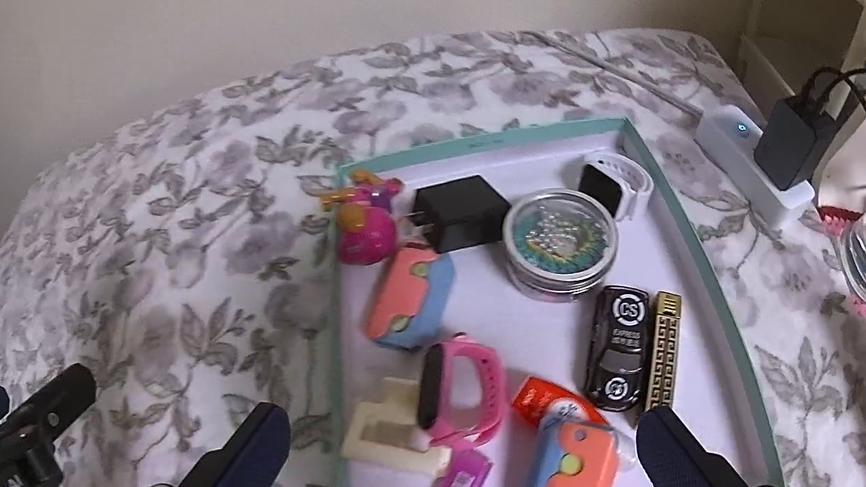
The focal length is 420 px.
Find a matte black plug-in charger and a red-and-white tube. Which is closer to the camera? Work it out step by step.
Matte black plug-in charger: at (456, 213), depth ≈ 24.6 cm
Red-and-white tube: at (552, 404), depth ≈ 20.5 cm
Comparison: 20.5 < 24.6
Answer: red-and-white tube
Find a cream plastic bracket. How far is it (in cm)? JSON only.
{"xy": [385, 434], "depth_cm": 20.3}
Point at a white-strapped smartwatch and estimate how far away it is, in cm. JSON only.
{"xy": [610, 186], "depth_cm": 26.0}
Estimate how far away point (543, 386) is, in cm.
21.2
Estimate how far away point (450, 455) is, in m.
0.206
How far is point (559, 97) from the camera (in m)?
0.355
